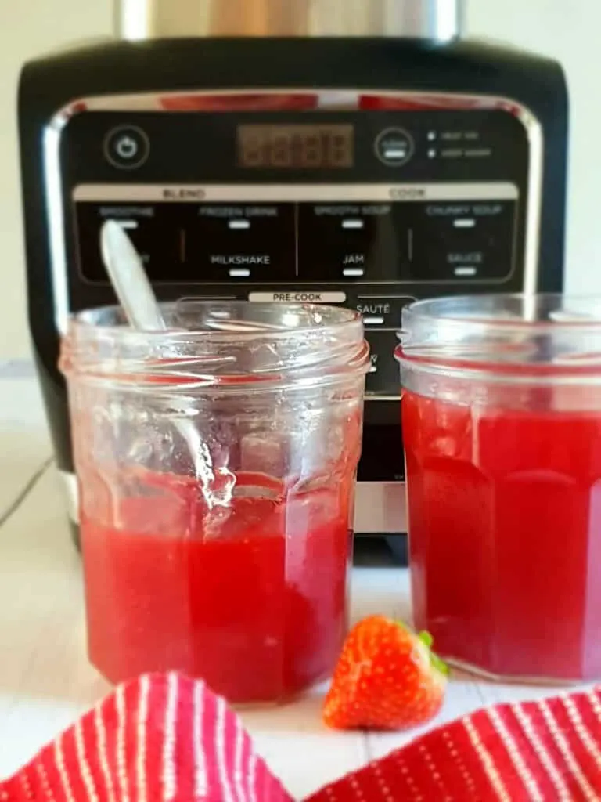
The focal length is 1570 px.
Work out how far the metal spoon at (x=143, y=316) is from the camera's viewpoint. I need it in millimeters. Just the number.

472

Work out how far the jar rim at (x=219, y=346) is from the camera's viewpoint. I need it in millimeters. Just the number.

459

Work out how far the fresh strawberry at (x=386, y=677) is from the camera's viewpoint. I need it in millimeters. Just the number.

421

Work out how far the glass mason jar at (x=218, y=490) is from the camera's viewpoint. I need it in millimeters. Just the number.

447

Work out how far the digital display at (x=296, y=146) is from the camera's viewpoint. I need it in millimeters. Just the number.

513

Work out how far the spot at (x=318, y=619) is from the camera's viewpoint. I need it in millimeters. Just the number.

457

